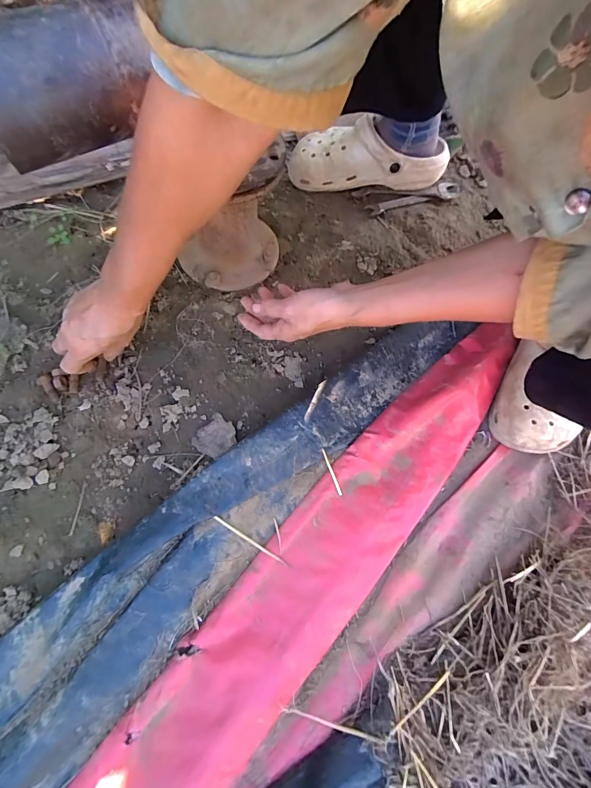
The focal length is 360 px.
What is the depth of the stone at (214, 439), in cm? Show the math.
Opposite edges: (231, 422), (201, 453)
Physical size ≈ 5.3 cm
Size in pixels = √((231 − 201)² + (453 − 422)²) = 43 px
Depth = focal length × physical size / size in pixels = 360 × 5.3 / 43 = 44.4 cm
